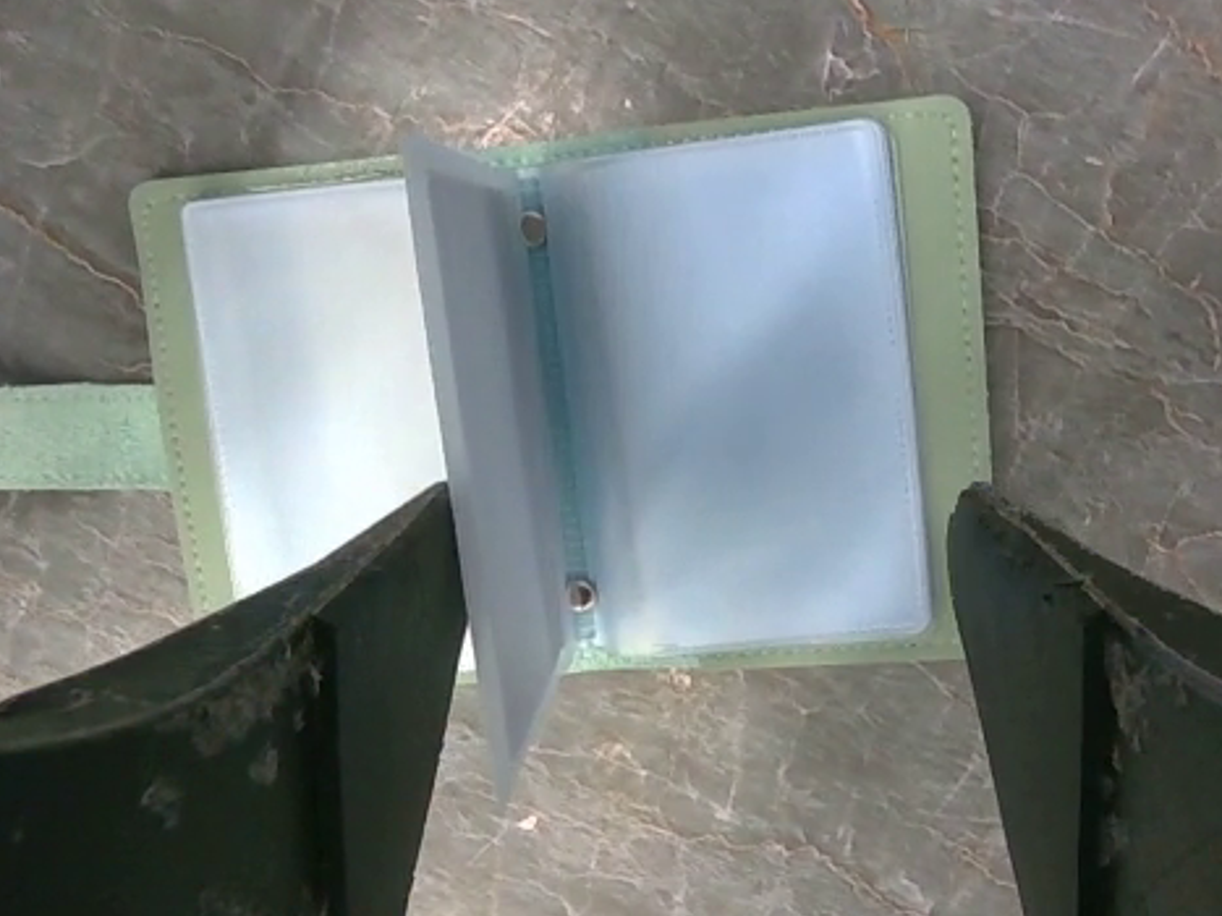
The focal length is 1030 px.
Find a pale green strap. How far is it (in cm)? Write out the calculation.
Pixel: (79, 435)
Endpoints: (28, 388), (28, 488)
Size in pixels = 488 − 388 = 100 px
Actual size ≈ 2.1 cm
Distance from the camera = focal length × actual size ÷ size in pixels = 1030 × 2.1 ÷ 100 = 21.6 cm
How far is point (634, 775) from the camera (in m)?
0.212
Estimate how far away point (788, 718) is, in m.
0.208
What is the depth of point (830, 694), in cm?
20.6
